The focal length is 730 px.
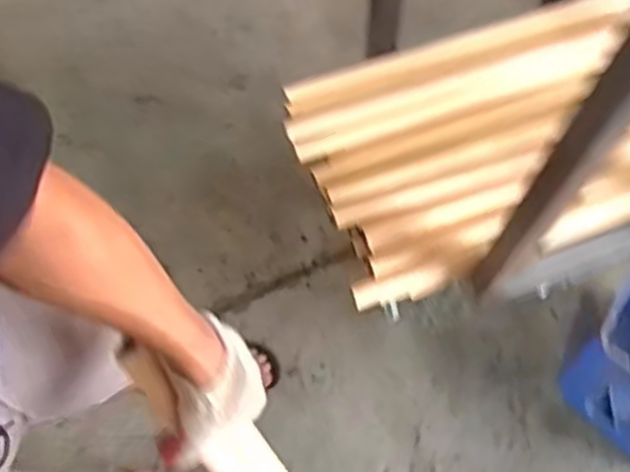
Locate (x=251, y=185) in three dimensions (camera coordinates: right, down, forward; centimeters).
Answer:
(-13.2, -10.9, 153.8)

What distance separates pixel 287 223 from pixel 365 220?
56.5cm

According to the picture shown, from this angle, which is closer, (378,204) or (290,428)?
(378,204)

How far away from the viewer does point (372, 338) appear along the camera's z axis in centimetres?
139.9

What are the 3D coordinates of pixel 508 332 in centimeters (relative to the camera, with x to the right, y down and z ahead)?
(36.5, 18.1, 136.8)

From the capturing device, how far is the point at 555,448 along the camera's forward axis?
1.339m

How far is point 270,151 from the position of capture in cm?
155.3

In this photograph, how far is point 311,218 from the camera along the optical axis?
1.511 meters

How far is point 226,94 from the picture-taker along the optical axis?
1.601 metres

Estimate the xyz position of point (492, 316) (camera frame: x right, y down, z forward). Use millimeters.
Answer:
(338, 152, 1378)

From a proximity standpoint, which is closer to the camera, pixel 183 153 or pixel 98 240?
pixel 98 240

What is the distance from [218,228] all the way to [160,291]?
3.359 ft

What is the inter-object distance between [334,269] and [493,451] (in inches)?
17.42

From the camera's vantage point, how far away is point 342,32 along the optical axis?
1.621 metres

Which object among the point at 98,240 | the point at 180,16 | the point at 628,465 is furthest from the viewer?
the point at 180,16

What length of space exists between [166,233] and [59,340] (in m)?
0.826

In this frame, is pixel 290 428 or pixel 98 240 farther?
pixel 290 428

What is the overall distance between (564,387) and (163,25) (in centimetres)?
118.4

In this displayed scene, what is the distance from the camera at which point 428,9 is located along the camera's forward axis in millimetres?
1372

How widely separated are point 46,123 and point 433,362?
44.86 inches

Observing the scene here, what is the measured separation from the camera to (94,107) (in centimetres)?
156.9

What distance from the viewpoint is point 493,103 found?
1.042m

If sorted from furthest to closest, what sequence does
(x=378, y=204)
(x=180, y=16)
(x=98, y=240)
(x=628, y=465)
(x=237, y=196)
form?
(x=180, y=16) > (x=237, y=196) > (x=628, y=465) > (x=378, y=204) > (x=98, y=240)
